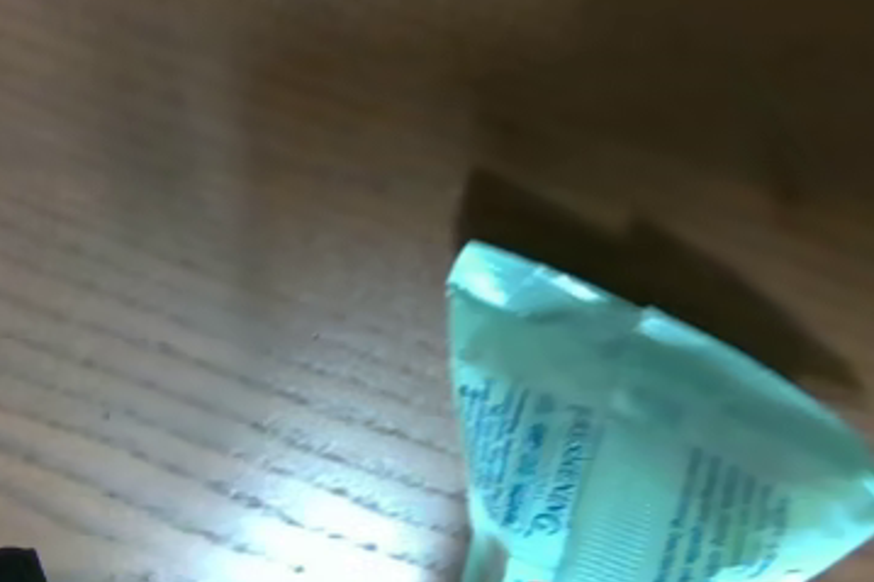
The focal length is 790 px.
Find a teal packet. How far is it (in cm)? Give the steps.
Position in the image: (673, 483)
Endpoints: (468, 500), (871, 536)
Span in pixels = √((871 − 468)² + (536 − 500)²) = 405 px
True span ≈ 6.5 cm
Distance from the camera = focal length × true span / span in pixels = 790 × 6.5 / 405 = 12.7 cm
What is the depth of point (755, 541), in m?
0.114
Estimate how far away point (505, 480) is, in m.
0.123
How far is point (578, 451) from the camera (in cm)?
11.9
